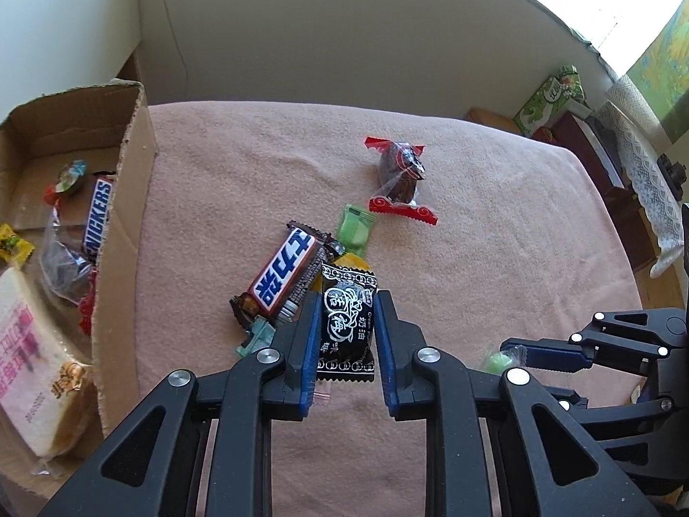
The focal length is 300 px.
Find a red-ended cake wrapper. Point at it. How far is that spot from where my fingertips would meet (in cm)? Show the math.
Where the fingertips would meet: at (347, 300), depth ≈ 13.1 cm
Red-ended cake wrapper: at (402, 193), depth ≈ 22.3 cm
Ahead = object depth - fingertip depth = 22.3 - 13.1 = 9.2 cm
Right of the fingertips ≈ 4.2 cm
Down from the fingertips ≈ -5.8 cm
Distance = √(ahead² + right² + down²) = √(9.2² + 4.2² + (-5.8)²) = 11.7 cm
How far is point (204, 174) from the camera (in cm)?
20.3
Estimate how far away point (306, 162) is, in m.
0.230
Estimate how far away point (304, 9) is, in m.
0.498
